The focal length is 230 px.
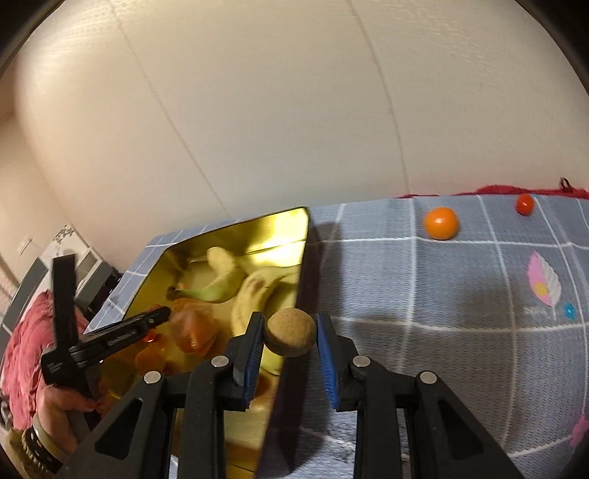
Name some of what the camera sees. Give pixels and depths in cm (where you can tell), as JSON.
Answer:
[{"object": "small round brown fruit", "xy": [291, 337], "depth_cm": 10.4}, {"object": "small red tomato", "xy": [524, 205]}]

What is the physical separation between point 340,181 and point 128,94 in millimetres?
525

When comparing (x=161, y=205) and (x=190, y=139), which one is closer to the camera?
(x=190, y=139)

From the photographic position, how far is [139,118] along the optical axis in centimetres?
37.0

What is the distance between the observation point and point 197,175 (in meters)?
0.454

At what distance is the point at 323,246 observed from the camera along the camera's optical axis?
0.282 metres

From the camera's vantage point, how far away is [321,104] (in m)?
0.264

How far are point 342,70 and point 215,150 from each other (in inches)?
10.94

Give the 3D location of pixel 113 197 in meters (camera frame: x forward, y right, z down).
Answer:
(0.685, -0.711, -0.241)

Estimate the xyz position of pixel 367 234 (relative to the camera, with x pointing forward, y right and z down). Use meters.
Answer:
(0.264, 0.095, -0.028)

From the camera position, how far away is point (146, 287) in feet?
1.035

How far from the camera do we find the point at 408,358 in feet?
0.479

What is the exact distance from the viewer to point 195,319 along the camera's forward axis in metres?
0.205

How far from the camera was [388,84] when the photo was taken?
0.678 feet

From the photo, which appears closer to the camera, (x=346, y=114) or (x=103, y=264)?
(x=346, y=114)

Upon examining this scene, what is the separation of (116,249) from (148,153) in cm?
108.7

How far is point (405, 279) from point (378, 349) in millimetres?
75

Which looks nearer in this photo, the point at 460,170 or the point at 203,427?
the point at 203,427
